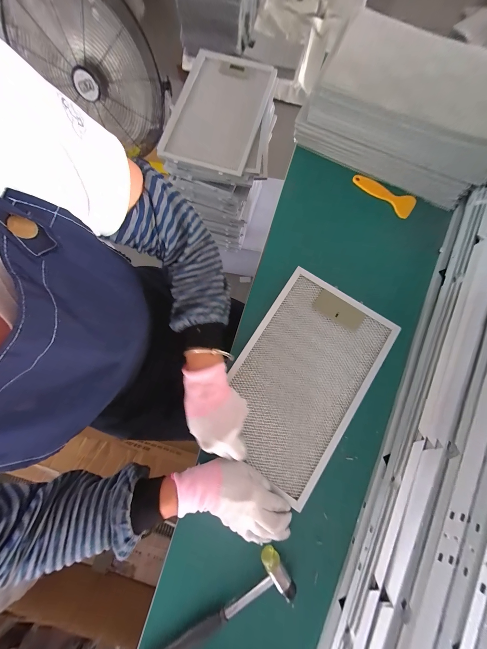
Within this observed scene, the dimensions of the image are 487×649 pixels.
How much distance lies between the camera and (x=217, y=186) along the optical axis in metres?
0.600

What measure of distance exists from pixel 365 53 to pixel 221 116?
503 mm

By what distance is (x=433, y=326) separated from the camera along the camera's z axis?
0.366m

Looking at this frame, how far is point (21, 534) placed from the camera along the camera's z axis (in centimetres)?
22.3

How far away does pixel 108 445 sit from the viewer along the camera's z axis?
2.067 feet

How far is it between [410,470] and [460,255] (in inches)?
14.05

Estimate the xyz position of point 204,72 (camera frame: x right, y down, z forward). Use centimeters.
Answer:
(-11.8, -76.3, 64.2)

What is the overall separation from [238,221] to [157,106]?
607 mm

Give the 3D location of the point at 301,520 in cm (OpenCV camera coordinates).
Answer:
(10.1, 34.0, 36.8)

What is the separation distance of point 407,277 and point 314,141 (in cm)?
39.4

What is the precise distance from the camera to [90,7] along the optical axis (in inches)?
26.68

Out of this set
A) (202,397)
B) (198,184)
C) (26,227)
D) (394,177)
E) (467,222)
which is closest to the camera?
(26,227)

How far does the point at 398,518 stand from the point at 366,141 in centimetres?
62.6

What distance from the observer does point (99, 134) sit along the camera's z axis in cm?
18.9

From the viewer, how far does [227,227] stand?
2.692 feet

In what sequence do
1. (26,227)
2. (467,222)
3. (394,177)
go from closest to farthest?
(26,227) → (467,222) → (394,177)

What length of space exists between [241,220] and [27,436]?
784mm

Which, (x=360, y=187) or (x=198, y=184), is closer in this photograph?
(x=360, y=187)

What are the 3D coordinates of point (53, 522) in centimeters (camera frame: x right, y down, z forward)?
(-22.4, 23.4, 25.0)

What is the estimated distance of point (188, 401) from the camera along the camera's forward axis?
0.292m

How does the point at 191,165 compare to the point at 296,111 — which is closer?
the point at 191,165

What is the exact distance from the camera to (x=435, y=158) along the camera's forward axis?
1.224 ft

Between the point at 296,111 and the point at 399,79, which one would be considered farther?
the point at 296,111
